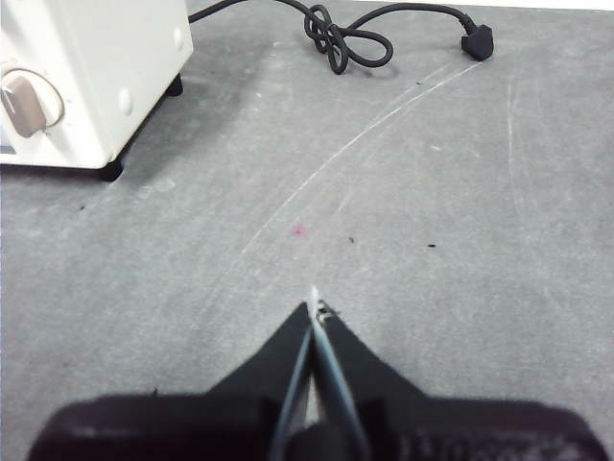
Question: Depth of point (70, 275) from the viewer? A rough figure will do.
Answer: Depth: 26 centimeters.

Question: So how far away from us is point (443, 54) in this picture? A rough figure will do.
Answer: 50 centimeters.

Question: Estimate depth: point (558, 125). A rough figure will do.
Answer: Its depth is about 39 centimeters.

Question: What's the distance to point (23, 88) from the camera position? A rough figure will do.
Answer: 25 centimeters.

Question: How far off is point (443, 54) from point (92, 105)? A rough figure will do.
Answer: It's about 39 centimeters.

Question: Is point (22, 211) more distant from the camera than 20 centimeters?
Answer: Yes

